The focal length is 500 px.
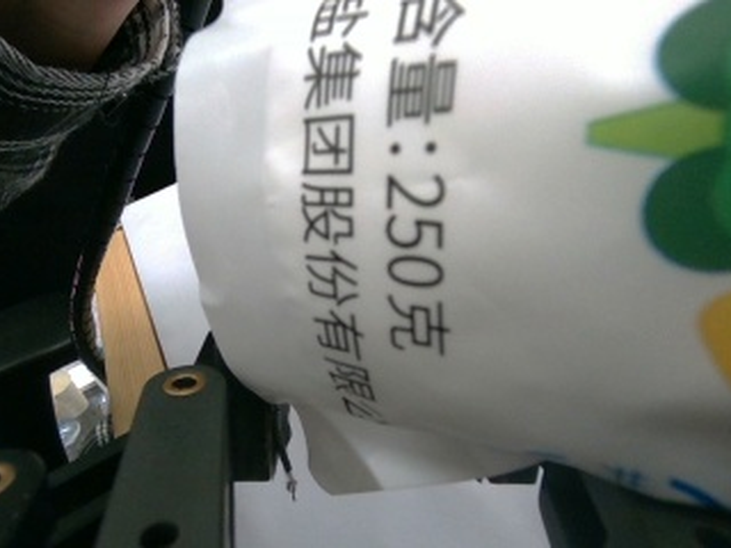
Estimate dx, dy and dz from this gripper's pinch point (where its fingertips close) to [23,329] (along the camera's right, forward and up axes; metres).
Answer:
(-0.275, 0.264, -0.039)

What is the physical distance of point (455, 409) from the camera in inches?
2.46

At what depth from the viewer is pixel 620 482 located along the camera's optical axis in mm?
62

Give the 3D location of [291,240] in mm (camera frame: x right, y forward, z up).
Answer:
(-9, 61, 4)

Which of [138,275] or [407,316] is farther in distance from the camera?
[138,275]

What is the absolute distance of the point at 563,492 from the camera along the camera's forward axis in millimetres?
66

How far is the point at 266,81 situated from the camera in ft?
0.195

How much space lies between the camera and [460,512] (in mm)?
173

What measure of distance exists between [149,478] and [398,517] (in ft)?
0.456

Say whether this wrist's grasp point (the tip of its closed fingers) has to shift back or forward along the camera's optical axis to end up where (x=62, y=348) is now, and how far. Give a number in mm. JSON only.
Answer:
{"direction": "forward", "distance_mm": 249}

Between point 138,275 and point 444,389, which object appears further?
point 138,275

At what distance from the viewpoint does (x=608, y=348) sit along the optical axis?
5.1 centimetres

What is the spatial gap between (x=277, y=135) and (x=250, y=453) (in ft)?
0.175

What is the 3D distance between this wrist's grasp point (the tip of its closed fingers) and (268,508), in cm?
11.6

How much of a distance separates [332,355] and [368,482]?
2.6 centimetres

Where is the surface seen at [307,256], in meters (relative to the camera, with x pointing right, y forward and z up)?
(-0.007, 0.061, 0.002)

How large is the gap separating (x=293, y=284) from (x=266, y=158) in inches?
0.64

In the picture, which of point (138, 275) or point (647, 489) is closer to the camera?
point (647, 489)

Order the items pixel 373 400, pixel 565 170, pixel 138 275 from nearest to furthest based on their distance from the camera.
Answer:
pixel 565 170, pixel 373 400, pixel 138 275

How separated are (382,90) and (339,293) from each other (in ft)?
0.078

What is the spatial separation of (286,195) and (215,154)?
0.043 feet

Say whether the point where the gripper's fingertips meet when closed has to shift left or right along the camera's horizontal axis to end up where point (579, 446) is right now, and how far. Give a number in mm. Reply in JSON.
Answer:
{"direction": "right", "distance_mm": 26}

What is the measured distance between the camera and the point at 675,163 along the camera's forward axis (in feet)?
0.142

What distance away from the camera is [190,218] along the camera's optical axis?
7.0cm

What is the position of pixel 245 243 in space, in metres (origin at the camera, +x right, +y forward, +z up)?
(-0.016, 0.066, 0.004)

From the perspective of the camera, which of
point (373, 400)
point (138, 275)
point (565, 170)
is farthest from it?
point (138, 275)

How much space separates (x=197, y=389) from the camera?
73 mm
